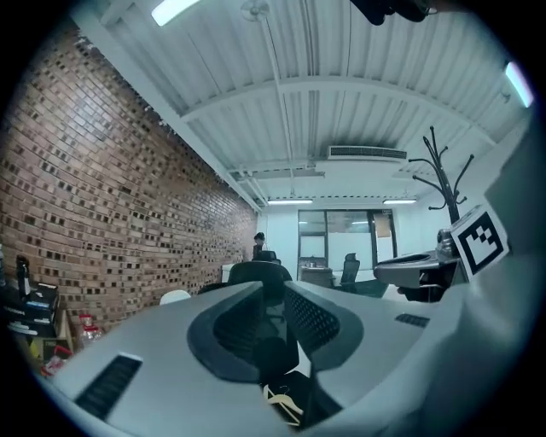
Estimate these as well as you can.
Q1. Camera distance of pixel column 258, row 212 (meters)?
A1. It's 6.67 metres away.

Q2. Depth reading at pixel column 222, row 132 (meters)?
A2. The camera is 2.53 metres from pixel column 222, row 132.

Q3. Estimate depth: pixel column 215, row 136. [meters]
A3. Around 2.60 metres.

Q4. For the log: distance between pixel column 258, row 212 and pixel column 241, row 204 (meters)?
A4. It's about 2.08 metres.

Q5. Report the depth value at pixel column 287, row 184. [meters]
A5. About 5.05 metres.

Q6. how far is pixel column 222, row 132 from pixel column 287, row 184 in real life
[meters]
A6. Straight line: 3.09 metres.

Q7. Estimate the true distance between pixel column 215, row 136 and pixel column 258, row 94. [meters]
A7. Straight line: 1.59 metres.

